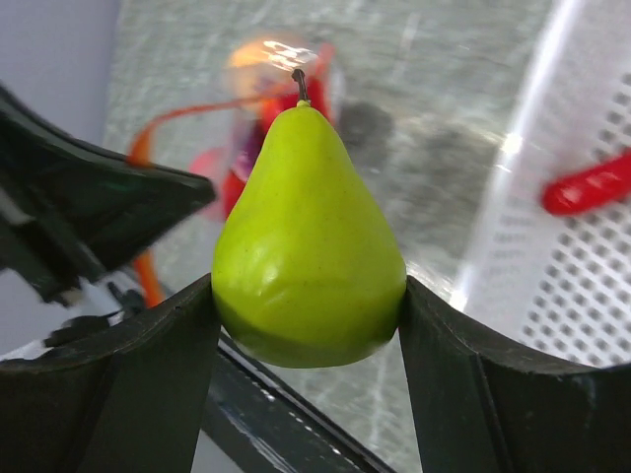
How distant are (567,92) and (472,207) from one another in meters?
0.10

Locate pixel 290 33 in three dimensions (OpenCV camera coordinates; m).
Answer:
(-0.034, -0.211, 0.403)

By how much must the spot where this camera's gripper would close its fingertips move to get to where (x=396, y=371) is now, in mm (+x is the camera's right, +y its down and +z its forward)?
(73, 106, 204)

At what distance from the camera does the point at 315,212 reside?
11.6 centimetres

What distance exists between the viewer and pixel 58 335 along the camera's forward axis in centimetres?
44.4

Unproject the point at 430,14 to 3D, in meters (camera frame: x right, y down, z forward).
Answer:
(0.089, -0.182, 0.317)

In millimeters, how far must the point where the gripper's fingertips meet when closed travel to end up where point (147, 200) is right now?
119

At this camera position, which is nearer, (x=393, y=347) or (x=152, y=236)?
(x=152, y=236)

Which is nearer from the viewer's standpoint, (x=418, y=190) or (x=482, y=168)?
(x=482, y=168)

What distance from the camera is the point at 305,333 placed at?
114 millimetres

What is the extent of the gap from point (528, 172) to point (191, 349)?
0.733 feet

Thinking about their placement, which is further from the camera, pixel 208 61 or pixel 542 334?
pixel 208 61

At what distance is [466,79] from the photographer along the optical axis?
0.30 meters

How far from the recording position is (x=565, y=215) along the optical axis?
24.6 cm

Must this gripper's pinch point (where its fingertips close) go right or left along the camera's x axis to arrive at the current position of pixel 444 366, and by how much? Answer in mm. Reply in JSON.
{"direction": "right", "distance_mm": 32}

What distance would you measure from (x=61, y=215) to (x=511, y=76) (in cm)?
30.3

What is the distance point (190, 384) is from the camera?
0.11 meters

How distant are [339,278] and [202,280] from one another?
0.05 m

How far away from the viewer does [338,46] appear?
370mm

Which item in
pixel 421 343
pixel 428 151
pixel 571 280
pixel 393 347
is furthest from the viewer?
pixel 393 347

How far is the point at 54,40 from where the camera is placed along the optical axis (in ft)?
1.90

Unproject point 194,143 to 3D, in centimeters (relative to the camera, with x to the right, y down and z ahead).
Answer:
(-16.8, -11.9, 50.5)

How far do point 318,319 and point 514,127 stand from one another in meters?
0.17

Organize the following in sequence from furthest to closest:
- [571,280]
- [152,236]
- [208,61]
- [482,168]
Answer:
[208,61] → [482,168] → [571,280] → [152,236]

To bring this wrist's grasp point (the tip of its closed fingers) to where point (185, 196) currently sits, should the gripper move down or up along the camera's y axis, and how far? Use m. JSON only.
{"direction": "up", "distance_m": 0.041}

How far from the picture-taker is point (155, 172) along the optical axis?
213 millimetres

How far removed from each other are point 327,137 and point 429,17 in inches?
10.04
